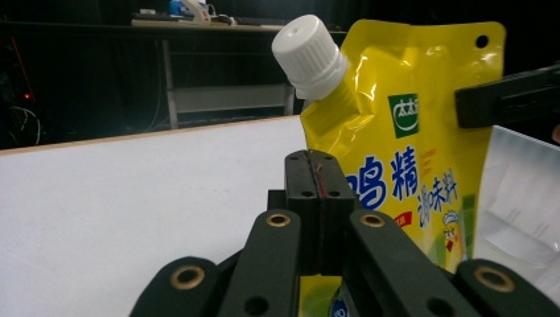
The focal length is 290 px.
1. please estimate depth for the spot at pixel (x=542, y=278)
9.8 in
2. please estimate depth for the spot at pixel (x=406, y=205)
5.4 in
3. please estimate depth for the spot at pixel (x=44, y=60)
58.0 in
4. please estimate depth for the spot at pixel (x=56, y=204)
11.6 in
